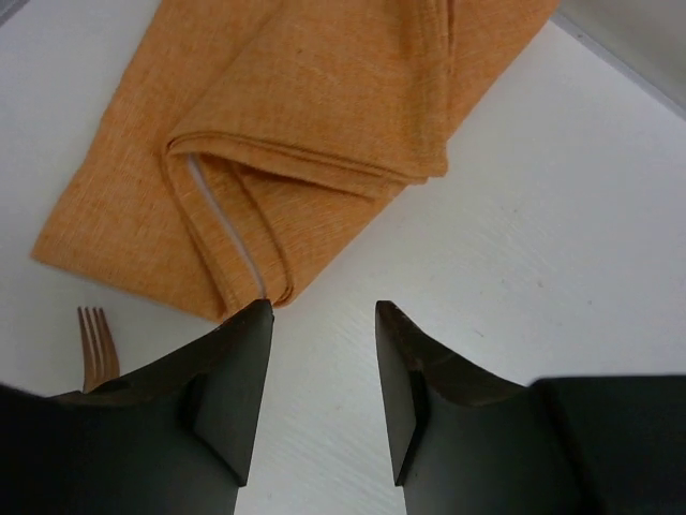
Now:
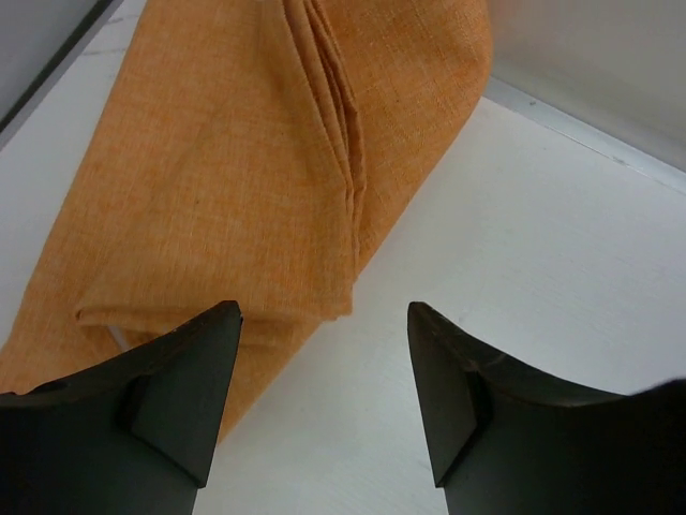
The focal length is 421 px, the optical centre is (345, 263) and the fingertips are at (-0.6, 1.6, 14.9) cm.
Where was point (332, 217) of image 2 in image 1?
[428, 87]
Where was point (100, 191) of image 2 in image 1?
[182, 31]
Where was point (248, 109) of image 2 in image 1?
out of view
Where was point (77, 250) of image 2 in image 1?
[157, 87]
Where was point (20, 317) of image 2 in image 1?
[99, 141]
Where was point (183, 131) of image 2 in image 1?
out of view
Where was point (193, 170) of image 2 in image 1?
[294, 21]
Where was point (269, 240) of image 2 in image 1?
[366, 102]
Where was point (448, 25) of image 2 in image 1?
out of view
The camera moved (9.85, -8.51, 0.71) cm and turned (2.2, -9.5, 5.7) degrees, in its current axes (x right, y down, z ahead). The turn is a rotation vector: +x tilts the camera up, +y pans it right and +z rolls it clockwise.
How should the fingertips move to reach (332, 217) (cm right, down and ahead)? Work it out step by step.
In image 1: (428, 87)
Lens distortion: small
With the camera's turn undone = (428, 87) rotated by (-2.2, 9.5, -5.7) degrees = (484, 87)
Shift in x = 484 - 332 = 152 px
Pixels from centre = 484 - 345 = 139 px
Depth = (focal length × move right - pixels from centre × move ahead) / shift = (421 × 9.85 - 139 × 0.71) / 152 = (4146.85 - 98.69) / 152 = 4048.16 / 152 = 26.6 cm
Right of the camera = (x - centre x) × depth / focal length = (332 - 345) × 26.6 / 421 = -0.8 cm
Down from the camera = (y - centre y) × depth / focal length = (217 - 263) × 26.6 / 421 = -2.9 cm
Offset = (right, down, depth) - fingertips = (-0.8, -2.9, 26.6) - (-0.6, 1.6, 14.9) = (-0.2, -4.5, 11.7) cm
Between the fingers? no
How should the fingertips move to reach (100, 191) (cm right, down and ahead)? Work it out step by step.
In image 1: (182, 31)
Lens distortion: small
With the camera's turn undone = (182, 31) rotated by (-2.2, 9.5, -5.7) degrees = (241, 75)
Shift in x = 241 - 100 = 141 px
Pixels from centre = 241 - 345 = -104 px
Depth = (focal length × move right - pixels from centre × move ahead) / shift = (421 × 9.85 - (-104) × 0.71) / 141 = (4146.85 - (-73.84)) / 141 = 4220.69 / 141 = 29.9 cm
Right of the camera ≈ -17.7 cm
Down from the camera ≈ -5.2 cm
Offset = (right, down, depth) - fingertips = (-17.7, -5.2, 29.9) - (-0.6, 1.6, 14.9) = (-17.1, -6.8, 15.0) cm
Between the fingers? no
